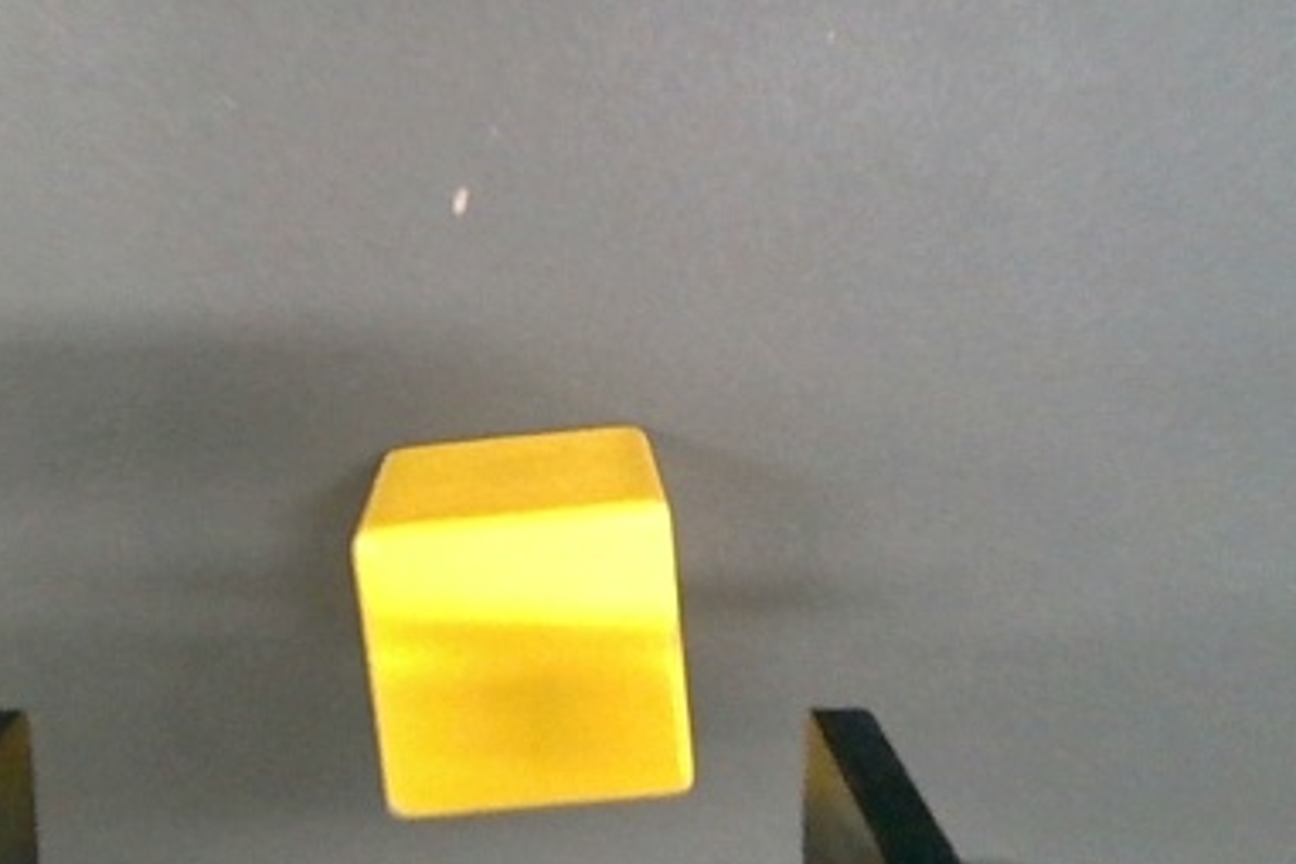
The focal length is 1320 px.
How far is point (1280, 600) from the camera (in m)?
0.259
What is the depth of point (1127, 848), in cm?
26.7
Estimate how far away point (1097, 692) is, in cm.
26.2
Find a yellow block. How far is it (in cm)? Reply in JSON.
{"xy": [518, 593], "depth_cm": 20.5}
